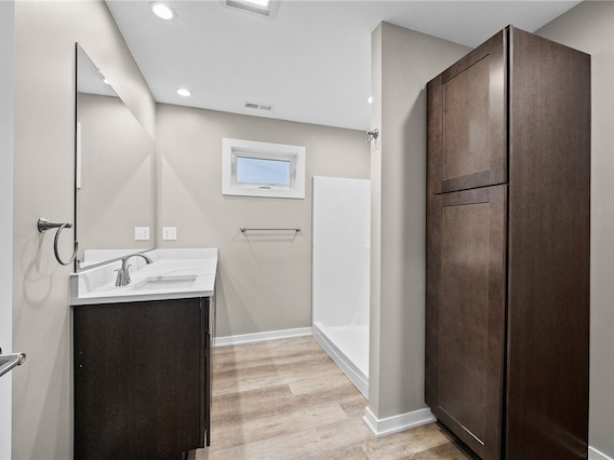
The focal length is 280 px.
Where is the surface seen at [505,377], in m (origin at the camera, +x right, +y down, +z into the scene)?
(0.85, 0.63, 1.17)

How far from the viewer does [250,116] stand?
2.91 metres

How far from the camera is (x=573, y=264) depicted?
4.16 feet

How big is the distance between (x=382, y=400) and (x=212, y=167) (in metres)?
2.41

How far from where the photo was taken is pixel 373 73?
5.44ft

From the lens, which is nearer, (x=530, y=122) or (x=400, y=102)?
(x=530, y=122)

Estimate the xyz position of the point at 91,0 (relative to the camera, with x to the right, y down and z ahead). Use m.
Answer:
(-1.01, -1.08, 1.37)

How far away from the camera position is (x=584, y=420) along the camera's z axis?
1295 mm

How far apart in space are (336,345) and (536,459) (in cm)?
148

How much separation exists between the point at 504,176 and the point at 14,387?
1.87 metres

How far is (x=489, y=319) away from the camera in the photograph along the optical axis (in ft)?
4.05

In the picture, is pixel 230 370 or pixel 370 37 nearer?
pixel 370 37

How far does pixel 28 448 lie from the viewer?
37.7 inches

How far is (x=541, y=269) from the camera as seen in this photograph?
1.20 meters

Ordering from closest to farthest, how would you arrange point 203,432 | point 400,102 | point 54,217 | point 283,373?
point 54,217, point 203,432, point 400,102, point 283,373

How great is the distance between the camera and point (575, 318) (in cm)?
128

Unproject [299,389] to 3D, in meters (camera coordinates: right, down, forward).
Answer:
(-0.05, 1.15, 2.04)

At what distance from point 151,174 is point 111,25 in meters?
1.13

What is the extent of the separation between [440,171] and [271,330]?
2.28 m

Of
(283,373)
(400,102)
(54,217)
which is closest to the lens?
(54,217)

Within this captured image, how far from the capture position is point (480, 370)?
50.1 inches

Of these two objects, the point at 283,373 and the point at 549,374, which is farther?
the point at 283,373

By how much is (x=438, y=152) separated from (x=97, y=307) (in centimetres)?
182
